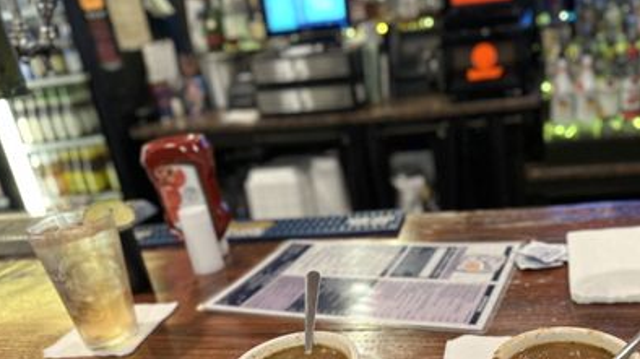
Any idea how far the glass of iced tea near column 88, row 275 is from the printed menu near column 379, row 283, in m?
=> 0.264 m
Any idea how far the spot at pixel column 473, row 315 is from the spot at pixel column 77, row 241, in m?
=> 0.345 m
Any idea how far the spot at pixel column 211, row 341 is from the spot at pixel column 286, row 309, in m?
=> 0.076 m
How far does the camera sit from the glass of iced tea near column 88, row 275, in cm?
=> 77.1 cm
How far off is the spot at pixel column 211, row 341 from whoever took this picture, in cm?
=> 78.0 cm
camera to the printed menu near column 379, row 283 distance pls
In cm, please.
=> 85.3 cm
